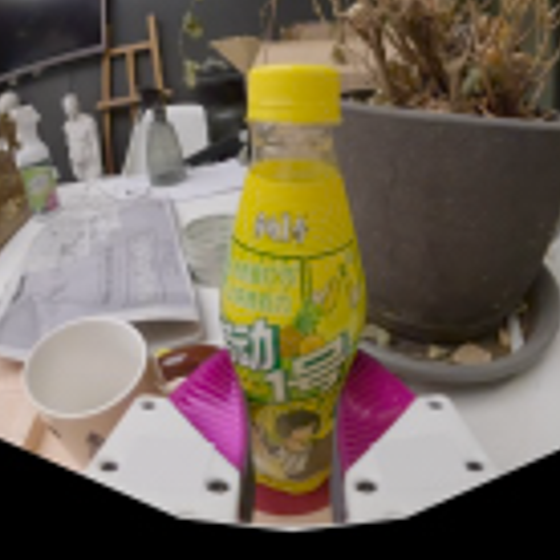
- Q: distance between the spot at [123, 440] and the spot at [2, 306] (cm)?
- 38.8 cm
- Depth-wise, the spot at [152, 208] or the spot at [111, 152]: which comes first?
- The spot at [152, 208]
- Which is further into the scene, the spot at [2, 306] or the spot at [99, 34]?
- The spot at [99, 34]
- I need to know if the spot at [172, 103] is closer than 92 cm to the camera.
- No
